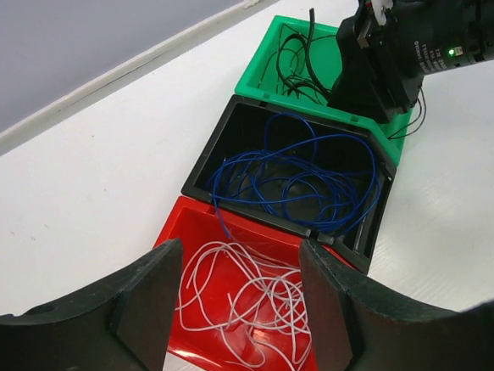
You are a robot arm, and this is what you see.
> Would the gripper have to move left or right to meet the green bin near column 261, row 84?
Right.
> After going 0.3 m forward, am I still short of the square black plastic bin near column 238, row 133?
No.
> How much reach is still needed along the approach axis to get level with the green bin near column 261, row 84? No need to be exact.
26 cm.
